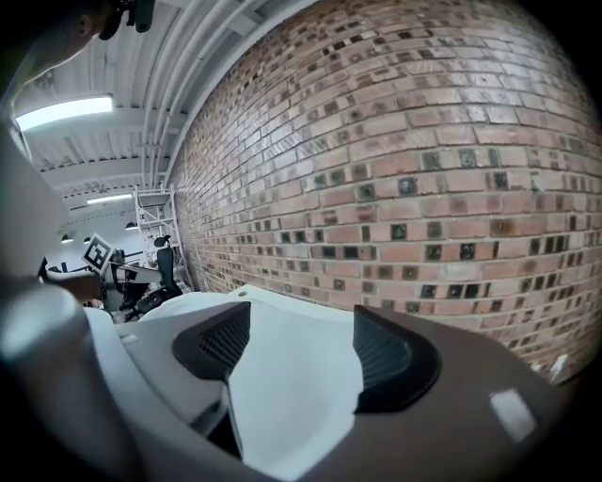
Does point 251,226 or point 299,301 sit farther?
point 251,226

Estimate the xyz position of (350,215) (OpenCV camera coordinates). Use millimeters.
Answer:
(149, -65, 413)

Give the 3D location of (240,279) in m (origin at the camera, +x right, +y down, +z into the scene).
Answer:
(-0.407, 0.286, 0.890)

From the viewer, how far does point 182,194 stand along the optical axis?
4.874ft

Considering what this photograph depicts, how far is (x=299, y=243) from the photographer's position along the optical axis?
0.545 meters

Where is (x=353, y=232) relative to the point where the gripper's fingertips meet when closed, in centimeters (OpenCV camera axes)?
(16.6, -6.7, 31.2)

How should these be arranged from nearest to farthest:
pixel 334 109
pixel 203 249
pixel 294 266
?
pixel 334 109, pixel 294 266, pixel 203 249

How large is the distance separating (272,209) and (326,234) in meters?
0.266

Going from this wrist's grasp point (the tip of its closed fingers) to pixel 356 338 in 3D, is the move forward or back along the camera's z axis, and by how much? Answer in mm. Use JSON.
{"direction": "back", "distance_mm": 27}

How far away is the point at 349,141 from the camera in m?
0.365

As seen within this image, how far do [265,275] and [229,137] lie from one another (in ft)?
2.720

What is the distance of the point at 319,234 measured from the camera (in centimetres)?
48.8

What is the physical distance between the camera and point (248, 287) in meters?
0.784

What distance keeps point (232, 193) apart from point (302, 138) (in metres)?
0.508

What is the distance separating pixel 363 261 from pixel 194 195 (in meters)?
1.529

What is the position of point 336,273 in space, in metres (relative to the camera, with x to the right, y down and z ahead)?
(0.123, 0.129, 0.479)

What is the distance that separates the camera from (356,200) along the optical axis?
395 mm

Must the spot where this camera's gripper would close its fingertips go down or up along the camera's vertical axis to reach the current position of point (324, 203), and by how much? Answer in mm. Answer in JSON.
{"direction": "up", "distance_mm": 160}

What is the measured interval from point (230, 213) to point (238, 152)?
35.1 centimetres

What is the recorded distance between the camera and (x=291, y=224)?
55.1cm

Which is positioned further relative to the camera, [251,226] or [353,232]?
[251,226]

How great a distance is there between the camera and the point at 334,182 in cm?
42.0

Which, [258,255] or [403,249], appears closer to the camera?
[403,249]

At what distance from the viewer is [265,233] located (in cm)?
64.7

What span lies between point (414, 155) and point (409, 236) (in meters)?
0.214

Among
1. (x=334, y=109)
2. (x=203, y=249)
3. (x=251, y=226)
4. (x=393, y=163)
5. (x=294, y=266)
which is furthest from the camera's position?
(x=203, y=249)

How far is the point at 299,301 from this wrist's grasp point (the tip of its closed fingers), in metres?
0.540
